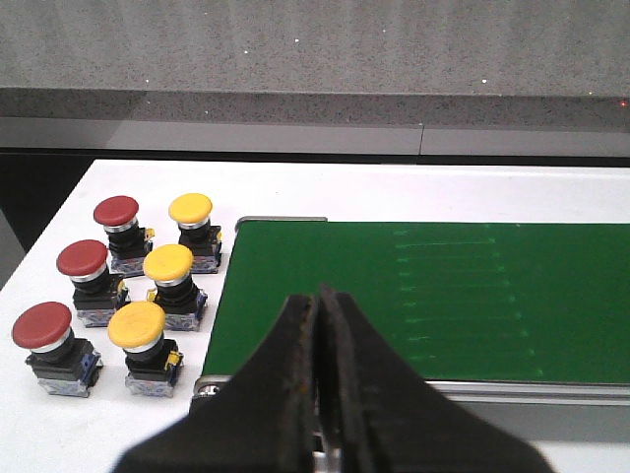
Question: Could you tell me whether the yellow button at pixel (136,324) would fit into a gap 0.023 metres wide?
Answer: no

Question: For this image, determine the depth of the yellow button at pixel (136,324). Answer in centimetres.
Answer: 33.6 centimetres

